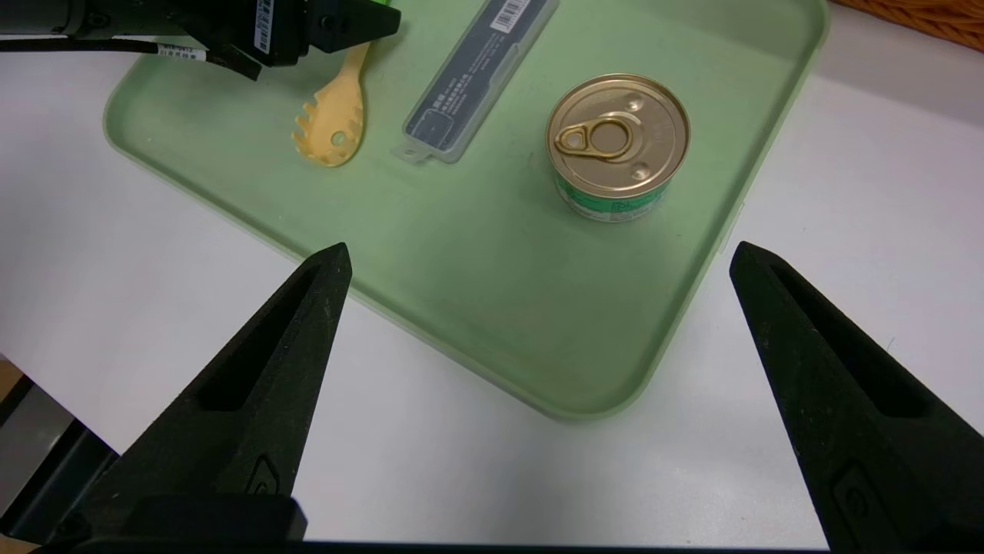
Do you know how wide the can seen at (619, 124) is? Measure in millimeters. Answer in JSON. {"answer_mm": 65}
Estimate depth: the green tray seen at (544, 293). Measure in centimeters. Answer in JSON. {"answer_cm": 25.7}
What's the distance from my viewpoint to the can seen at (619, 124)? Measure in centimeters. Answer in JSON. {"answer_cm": 23.7}
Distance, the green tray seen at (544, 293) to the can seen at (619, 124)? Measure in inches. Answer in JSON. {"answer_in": 3.5}
